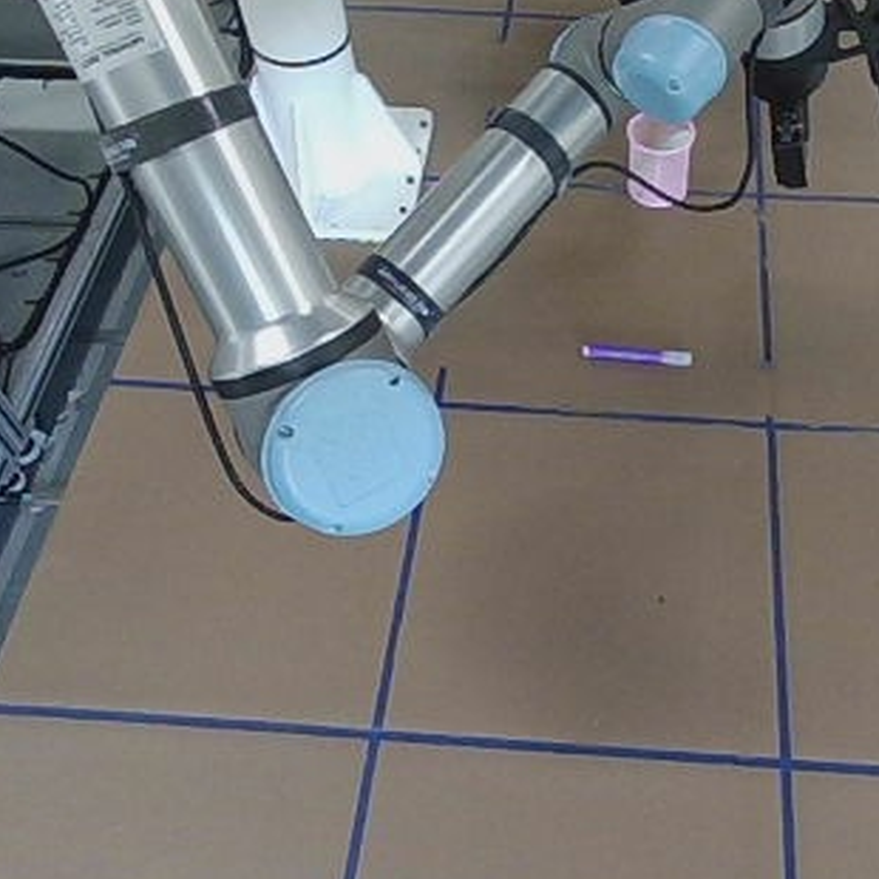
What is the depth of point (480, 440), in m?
1.226
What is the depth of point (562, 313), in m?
1.342
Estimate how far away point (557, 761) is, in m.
1.009
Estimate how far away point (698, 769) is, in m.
1.003
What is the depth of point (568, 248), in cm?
140.2
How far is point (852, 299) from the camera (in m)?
1.357
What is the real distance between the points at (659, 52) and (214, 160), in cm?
32.0
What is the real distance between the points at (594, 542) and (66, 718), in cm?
55.9
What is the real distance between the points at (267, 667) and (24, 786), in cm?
24.4
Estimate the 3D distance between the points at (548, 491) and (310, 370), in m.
0.568
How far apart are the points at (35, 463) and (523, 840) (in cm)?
168.5
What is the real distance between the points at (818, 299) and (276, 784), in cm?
86.6
